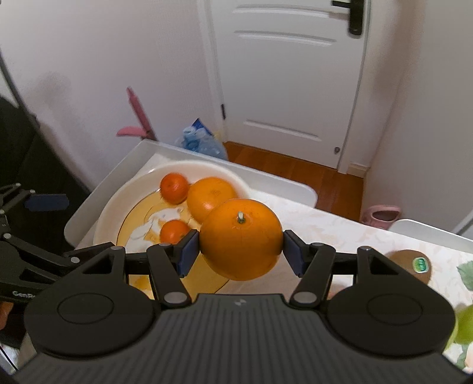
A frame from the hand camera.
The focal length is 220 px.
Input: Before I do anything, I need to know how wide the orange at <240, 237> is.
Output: It measures about 4.9 cm.
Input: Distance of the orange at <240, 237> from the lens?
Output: 11.7 cm.
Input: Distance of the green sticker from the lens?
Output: About 16.2 cm from the camera.
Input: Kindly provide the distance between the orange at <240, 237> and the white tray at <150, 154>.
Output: About 27.0 cm.
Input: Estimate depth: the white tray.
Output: It's roughly 33.2 cm from the lens.
